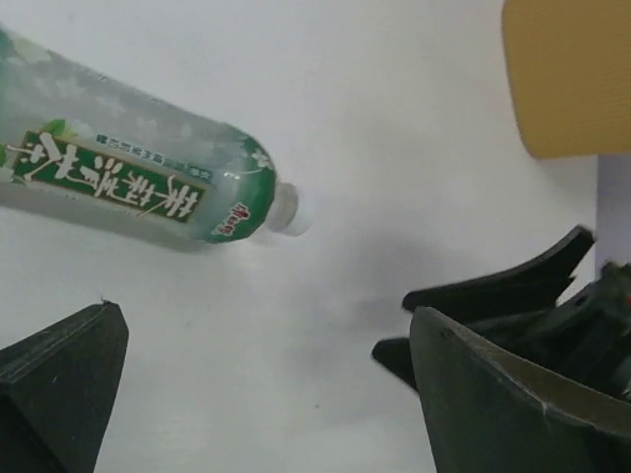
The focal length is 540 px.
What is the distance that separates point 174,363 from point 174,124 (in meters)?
0.141

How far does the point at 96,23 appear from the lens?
0.291m

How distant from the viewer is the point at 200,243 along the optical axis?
32.9cm

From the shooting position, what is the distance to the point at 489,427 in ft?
0.302

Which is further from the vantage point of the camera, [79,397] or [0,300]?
[0,300]

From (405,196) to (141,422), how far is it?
288 millimetres

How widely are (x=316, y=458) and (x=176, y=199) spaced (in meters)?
0.229

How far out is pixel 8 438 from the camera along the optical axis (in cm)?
8.5

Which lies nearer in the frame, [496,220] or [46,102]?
[46,102]

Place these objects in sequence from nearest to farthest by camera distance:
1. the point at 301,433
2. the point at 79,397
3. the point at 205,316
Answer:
the point at 79,397 → the point at 205,316 → the point at 301,433

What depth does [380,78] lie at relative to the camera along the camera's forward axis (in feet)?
1.515

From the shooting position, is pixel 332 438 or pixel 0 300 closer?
pixel 0 300

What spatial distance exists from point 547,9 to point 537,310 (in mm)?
388

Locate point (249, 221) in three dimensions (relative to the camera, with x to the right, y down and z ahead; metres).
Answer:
(-0.035, -0.008, 0.286)

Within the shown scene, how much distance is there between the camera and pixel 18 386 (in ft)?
0.287

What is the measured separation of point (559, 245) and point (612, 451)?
12.09 inches

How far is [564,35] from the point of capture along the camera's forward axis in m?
0.577

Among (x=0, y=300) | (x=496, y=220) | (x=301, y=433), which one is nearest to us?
(x=0, y=300)

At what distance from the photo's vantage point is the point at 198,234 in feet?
0.923

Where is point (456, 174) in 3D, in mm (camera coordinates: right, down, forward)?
(136, -60, 537)

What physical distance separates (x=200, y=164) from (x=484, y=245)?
1.266 feet

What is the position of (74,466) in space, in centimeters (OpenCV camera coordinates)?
(-5.1, 4.9, 11.0)

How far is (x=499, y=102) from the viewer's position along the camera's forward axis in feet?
1.979
